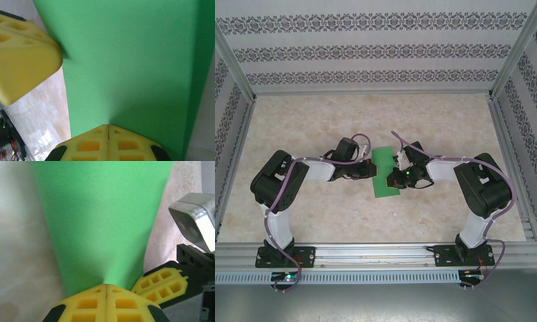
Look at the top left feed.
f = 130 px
**Question:** Test item: indicate whether the paper near x=134, y=67 is located left or right of the gripper.
**Answer:** Right, I think.

**Question:** The paper near x=134, y=67: how far above or below the gripper axis, as the wrist camera sees it?
**Answer:** A correction of 51mm up.

